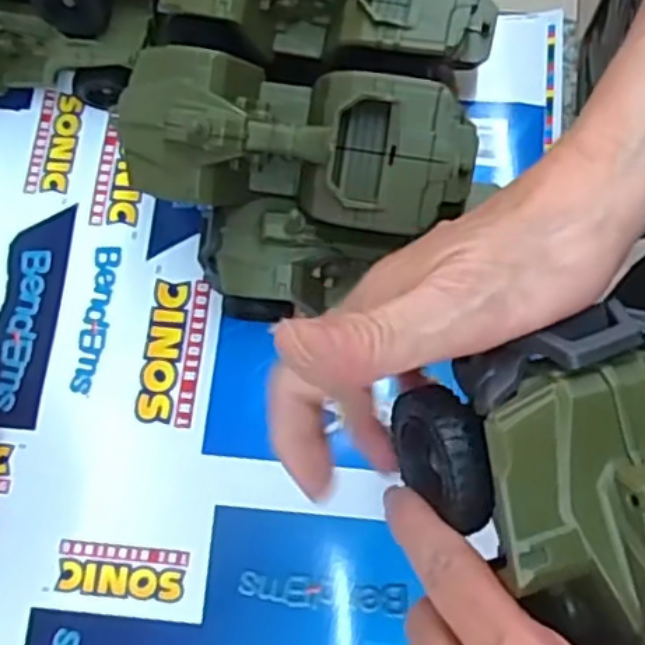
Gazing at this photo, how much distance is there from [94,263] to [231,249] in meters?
0.122

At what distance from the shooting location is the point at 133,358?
516 mm

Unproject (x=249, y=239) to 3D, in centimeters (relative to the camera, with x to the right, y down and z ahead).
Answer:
(-4.2, -4.8, 46.1)

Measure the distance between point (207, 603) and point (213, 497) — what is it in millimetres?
62

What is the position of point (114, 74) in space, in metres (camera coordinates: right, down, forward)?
(-0.133, -0.159, 0.511)

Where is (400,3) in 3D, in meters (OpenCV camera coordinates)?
(0.044, -0.180, 0.448)

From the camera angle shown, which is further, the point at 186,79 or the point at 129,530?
the point at 129,530

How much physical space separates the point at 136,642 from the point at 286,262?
0.787 feet

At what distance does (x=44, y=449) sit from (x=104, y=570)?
8.3cm

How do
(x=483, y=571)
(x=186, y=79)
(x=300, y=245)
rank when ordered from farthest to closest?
(x=300, y=245), (x=186, y=79), (x=483, y=571)

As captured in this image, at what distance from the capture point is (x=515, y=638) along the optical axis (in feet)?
0.636

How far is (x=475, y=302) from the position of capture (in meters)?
0.210

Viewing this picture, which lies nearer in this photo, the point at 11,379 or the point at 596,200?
the point at 596,200

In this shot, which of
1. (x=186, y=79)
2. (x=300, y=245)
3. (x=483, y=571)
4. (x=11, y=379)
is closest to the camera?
(x=483, y=571)

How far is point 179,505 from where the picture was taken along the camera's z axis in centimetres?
49.2

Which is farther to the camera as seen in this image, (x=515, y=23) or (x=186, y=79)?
(x=515, y=23)

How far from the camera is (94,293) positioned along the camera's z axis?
1.735ft

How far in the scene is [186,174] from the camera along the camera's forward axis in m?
0.418

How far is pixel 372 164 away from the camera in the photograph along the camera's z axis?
43.2 centimetres

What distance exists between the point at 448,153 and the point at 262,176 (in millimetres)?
111

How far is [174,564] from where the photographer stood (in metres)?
0.486

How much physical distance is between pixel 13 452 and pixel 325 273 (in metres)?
0.224

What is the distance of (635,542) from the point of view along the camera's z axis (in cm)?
20.3
